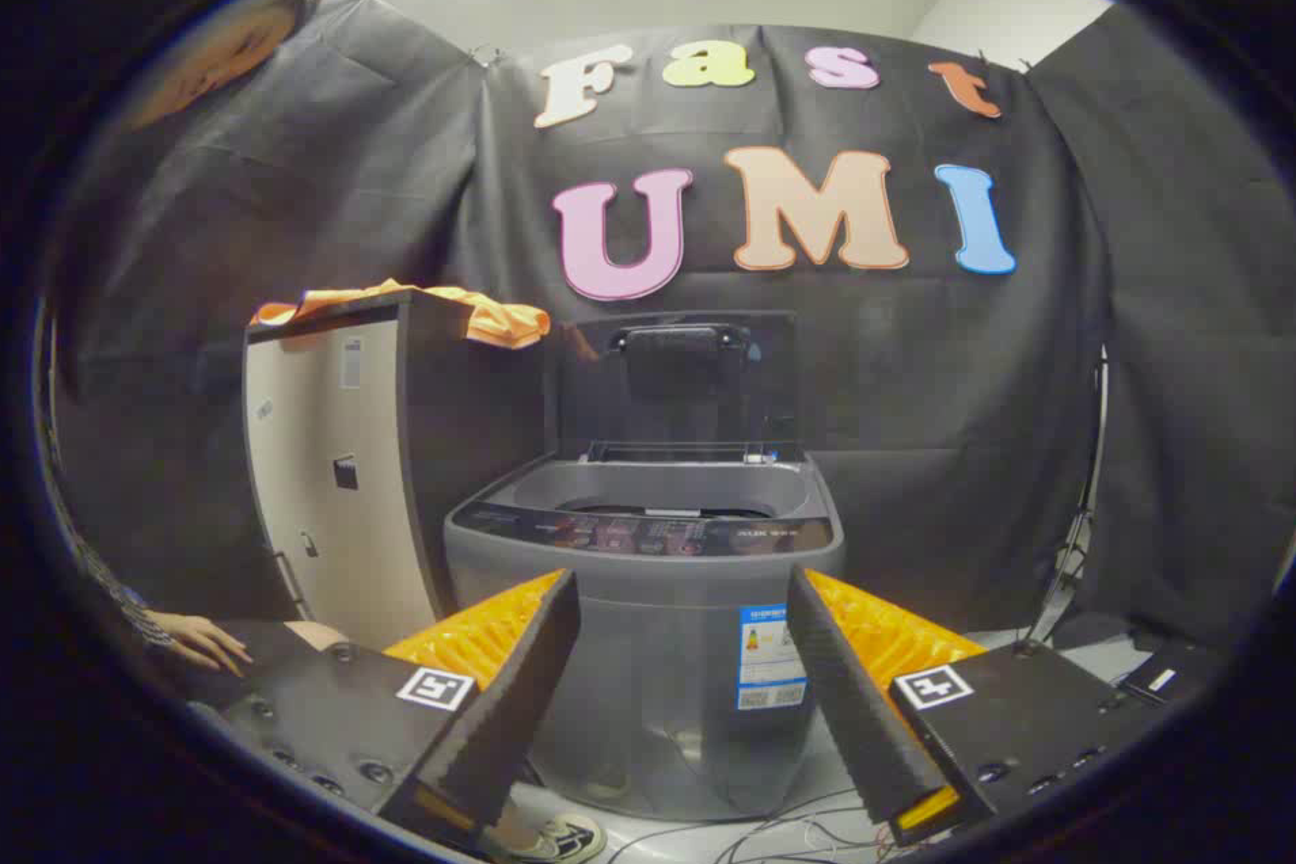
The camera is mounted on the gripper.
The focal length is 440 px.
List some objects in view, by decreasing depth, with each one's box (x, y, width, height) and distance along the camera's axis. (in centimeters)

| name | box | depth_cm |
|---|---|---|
| pink letter U | [552, 168, 140, 133] | 83.4 |
| black curtain | [445, 24, 661, 605] | 73.5 |
| blue letter I | [935, 164, 81, 110] | 70.2 |
| orange cloth | [252, 279, 299, 70] | 46.3 |

